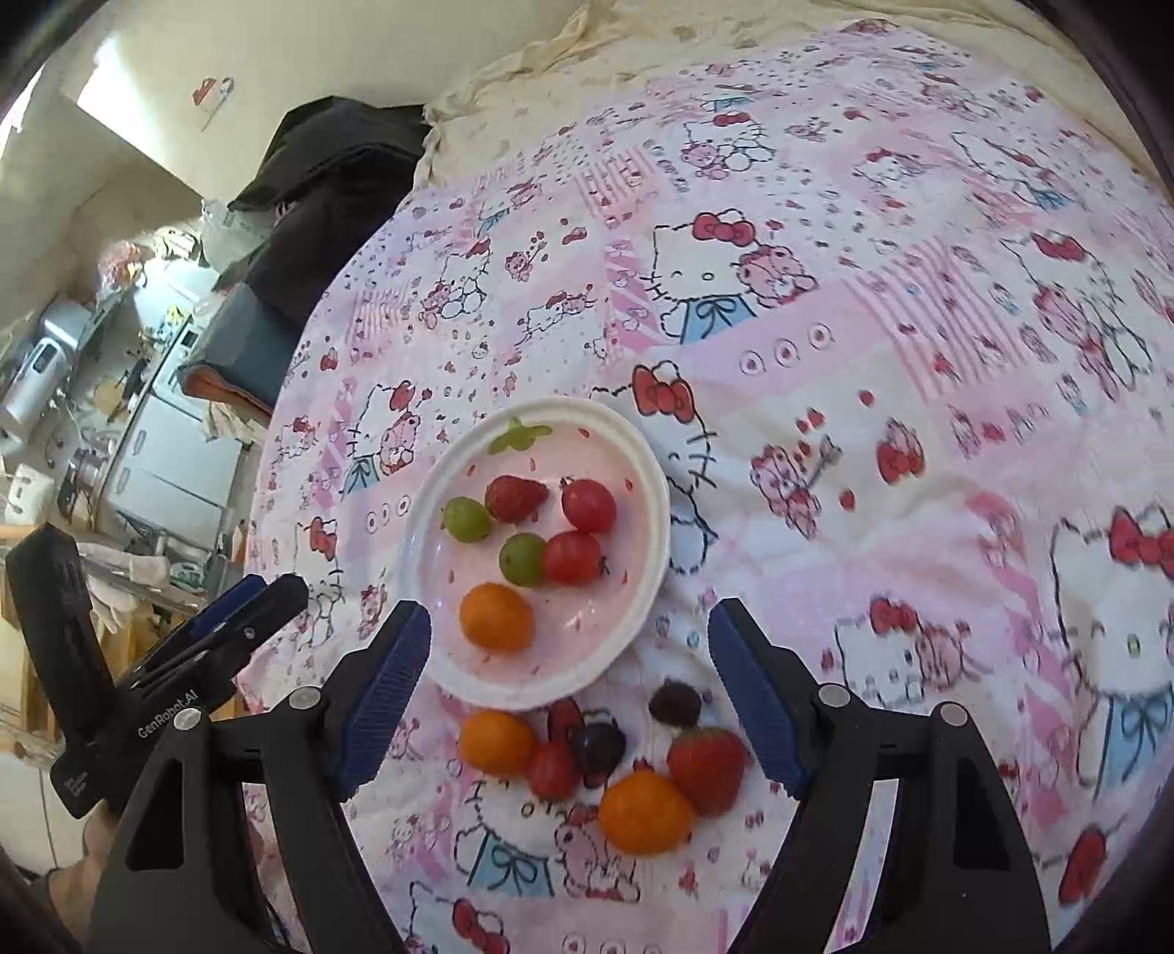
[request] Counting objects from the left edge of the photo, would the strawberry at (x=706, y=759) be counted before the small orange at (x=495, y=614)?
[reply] no
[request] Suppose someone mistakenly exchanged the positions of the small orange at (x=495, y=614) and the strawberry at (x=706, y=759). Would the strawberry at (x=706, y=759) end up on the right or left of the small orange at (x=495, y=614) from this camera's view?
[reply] left
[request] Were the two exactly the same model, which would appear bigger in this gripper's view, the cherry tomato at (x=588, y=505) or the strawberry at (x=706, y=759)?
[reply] the strawberry
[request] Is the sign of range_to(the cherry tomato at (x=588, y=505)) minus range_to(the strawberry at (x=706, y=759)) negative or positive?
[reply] positive
